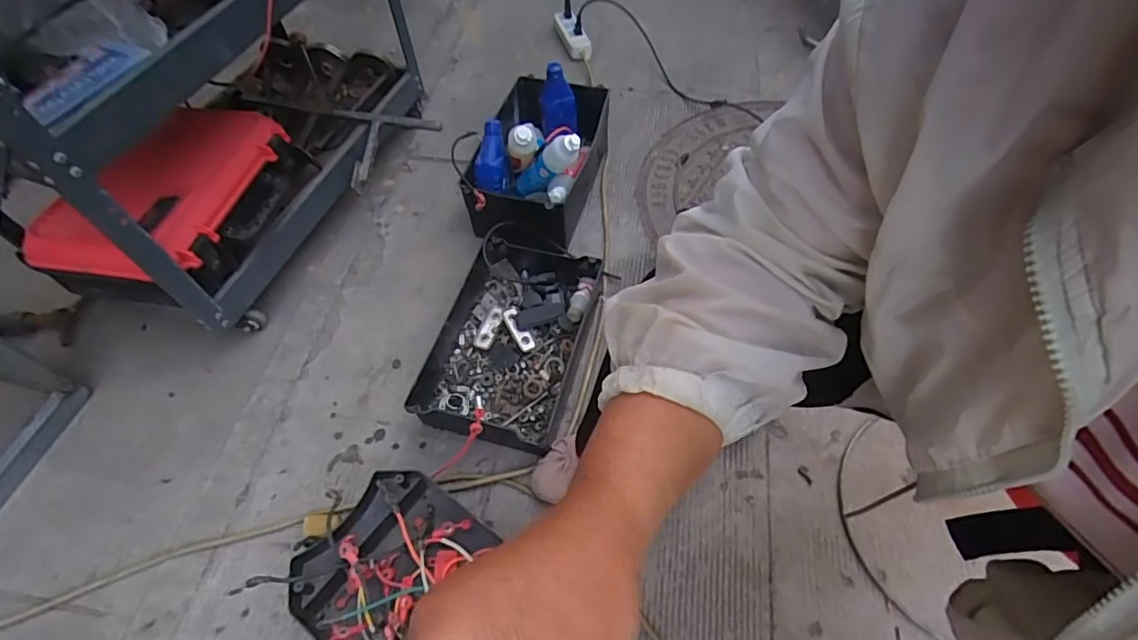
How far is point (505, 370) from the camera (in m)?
0.841
